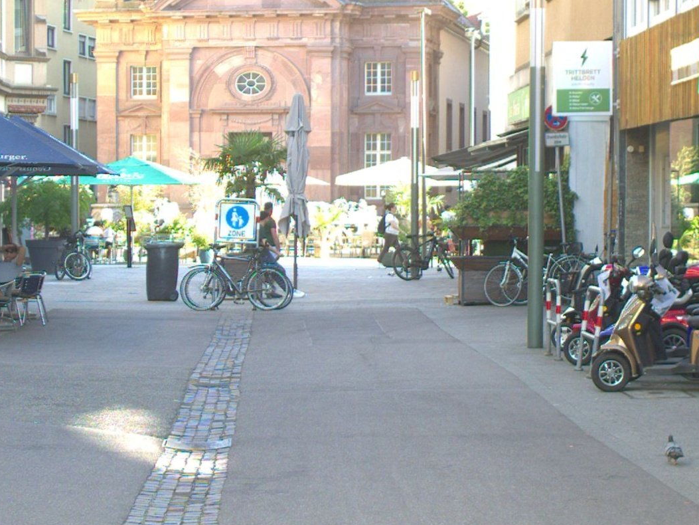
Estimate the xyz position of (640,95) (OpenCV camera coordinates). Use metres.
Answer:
(3.99, -2.28, 31.50)

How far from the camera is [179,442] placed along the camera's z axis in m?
17.0

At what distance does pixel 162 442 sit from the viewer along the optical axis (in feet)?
54.6

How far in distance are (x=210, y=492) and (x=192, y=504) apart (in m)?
0.69

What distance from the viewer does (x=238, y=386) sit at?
2133 centimetres

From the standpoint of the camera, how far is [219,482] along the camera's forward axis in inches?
567

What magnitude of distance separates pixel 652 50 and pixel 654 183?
77.9 inches

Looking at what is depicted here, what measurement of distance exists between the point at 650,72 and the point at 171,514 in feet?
61.4

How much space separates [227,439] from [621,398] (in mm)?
4134

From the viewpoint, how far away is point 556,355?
986 inches

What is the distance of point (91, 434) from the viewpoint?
55.0ft

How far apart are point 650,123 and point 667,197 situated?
1.31 meters

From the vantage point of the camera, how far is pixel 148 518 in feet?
40.3

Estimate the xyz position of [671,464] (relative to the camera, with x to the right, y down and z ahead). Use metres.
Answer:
(2.08, 1.30, 14.86)

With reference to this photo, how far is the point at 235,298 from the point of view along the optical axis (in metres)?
36.9

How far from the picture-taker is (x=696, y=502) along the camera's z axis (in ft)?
42.2

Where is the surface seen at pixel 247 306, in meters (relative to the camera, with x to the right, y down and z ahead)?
(-1.71, 0.72, 38.13)

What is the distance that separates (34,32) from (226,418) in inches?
1561
